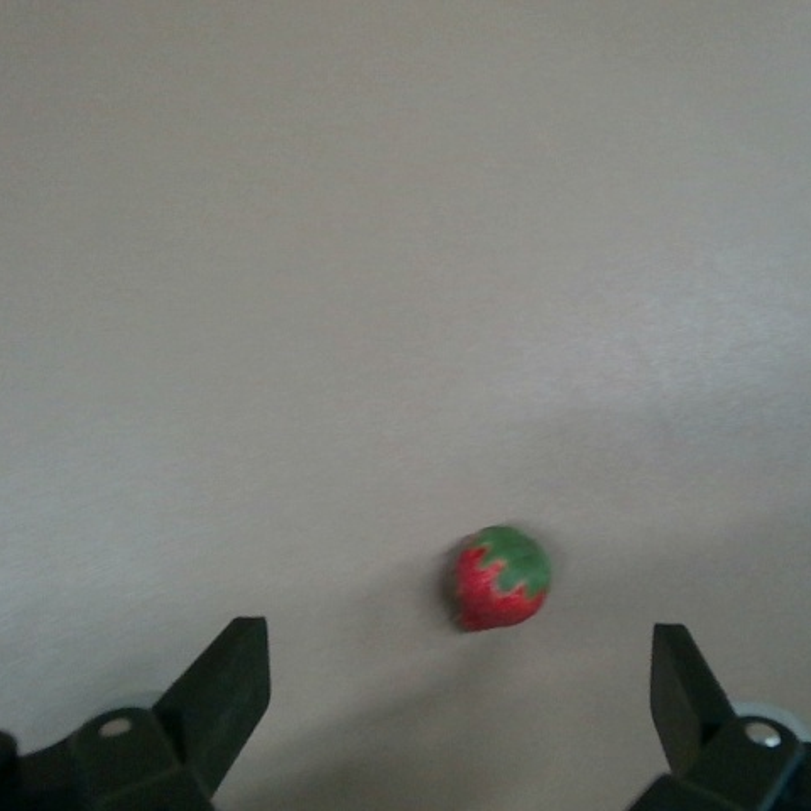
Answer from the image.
(1) does the berry at (502, 576) fall within 3 centimetres of gripper tips
Solution: No.
